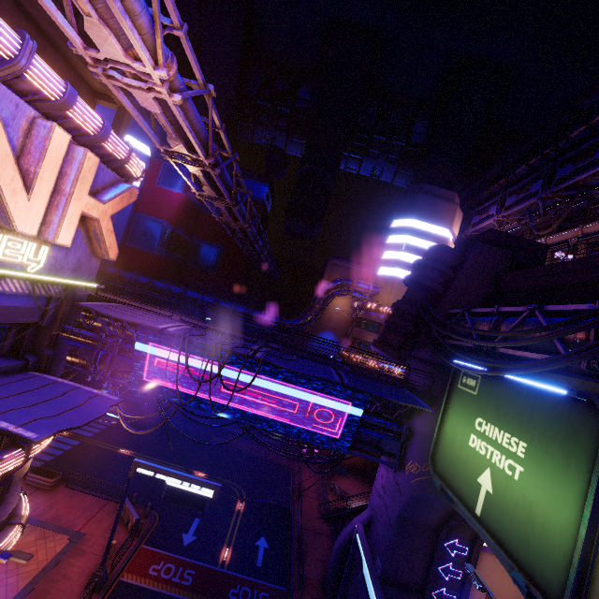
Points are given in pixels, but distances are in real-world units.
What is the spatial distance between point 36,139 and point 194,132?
18.1ft

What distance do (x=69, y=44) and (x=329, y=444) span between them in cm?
2092

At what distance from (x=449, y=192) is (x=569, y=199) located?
13927 mm

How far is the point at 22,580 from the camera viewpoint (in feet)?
53.4

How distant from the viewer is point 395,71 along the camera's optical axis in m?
60.7

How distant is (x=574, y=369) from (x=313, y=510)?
2707 centimetres

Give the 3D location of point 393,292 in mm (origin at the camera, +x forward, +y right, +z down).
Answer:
(42656, 13397, -1000)

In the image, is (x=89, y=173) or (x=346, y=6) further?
(x=346, y=6)

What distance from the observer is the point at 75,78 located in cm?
1430

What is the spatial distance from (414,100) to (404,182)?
17224 mm

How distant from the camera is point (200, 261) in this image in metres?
54.1

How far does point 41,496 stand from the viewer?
2198cm

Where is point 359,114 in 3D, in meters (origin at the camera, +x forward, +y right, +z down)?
(64.56, 13.01, -39.85)

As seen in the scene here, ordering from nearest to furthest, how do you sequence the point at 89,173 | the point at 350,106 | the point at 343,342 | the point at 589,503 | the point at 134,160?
the point at 589,503 → the point at 89,173 → the point at 134,160 → the point at 343,342 → the point at 350,106

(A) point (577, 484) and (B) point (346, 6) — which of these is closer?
(A) point (577, 484)

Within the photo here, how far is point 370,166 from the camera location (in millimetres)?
68625

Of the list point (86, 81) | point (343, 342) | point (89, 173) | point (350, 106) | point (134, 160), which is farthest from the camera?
point (350, 106)

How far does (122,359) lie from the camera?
18.8 m

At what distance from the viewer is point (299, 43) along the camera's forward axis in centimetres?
6081

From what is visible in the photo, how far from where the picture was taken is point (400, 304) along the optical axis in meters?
20.4

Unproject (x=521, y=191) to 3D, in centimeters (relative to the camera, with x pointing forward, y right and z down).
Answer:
(3984, 2957, -1438)

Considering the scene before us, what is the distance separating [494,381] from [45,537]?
90.7 feet

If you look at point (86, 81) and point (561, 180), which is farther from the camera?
point (561, 180)
